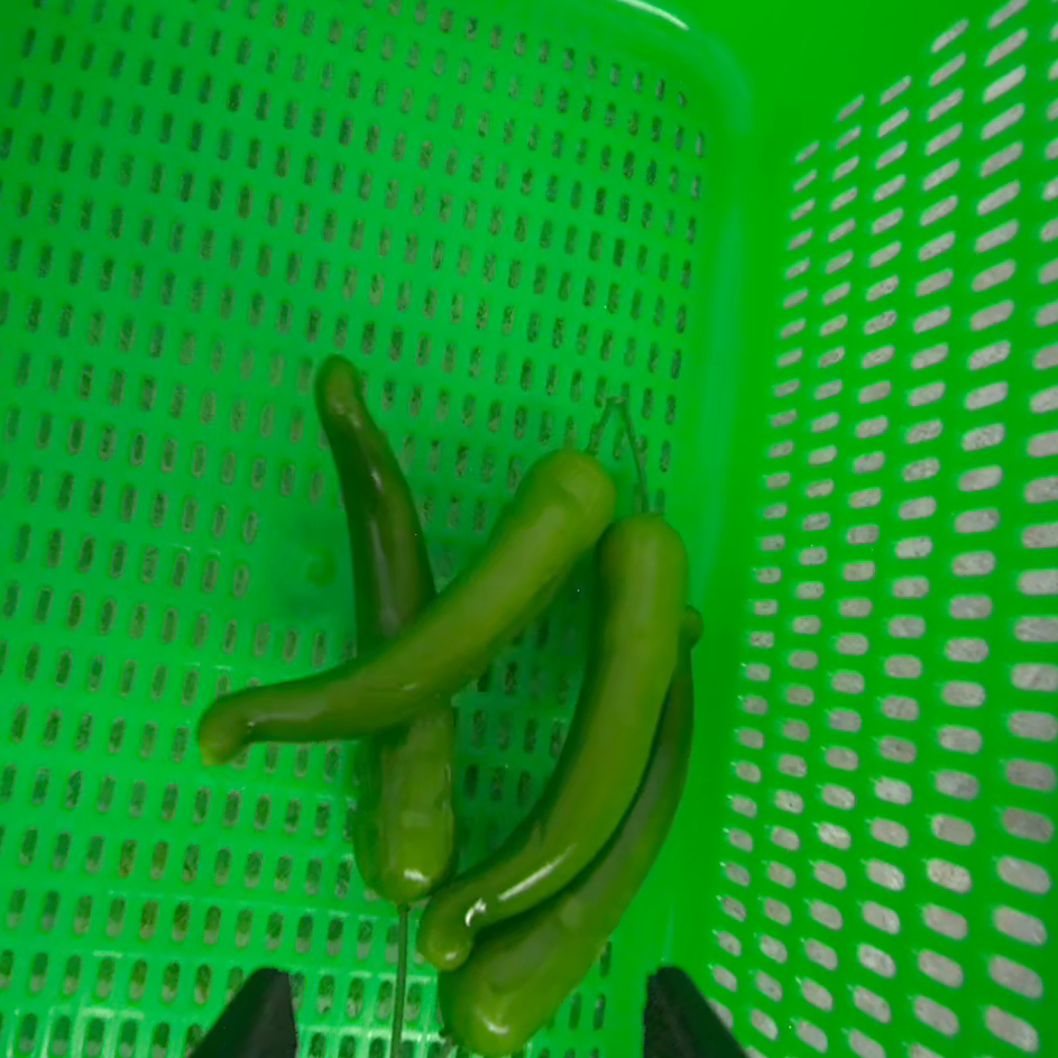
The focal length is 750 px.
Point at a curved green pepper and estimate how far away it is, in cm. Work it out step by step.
Position in the image: (550, 848)
Opposite edges: (495, 922), (679, 537)
Span in pixels = √((679 − 495)² + (922 − 537)²) = 427 px
Physical span ≈ 8.4 cm
Distance = focal length × physical span ÷ span in pixels = 750 × 8.4 ÷ 427 = 14.8 cm
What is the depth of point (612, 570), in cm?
16.3
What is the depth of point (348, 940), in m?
0.168
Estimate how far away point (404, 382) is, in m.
0.179
